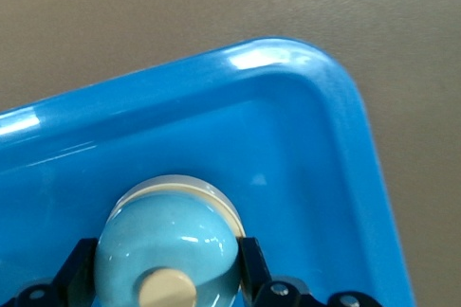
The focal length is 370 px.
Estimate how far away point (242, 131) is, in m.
0.170
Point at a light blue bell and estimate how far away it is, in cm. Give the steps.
Location: (166, 256)
Endpoints: (95, 259), (238, 261)
Apparent size = sqrt((238 - 95)**2 + (261 - 259)**2) = 143 px
True size ~ 5.4 cm
Distance from the camera = focal length * true size / apparent size = 370 * 5.4 / 143 = 14.0 cm
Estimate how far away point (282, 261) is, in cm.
17.4
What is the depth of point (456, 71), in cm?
17.1
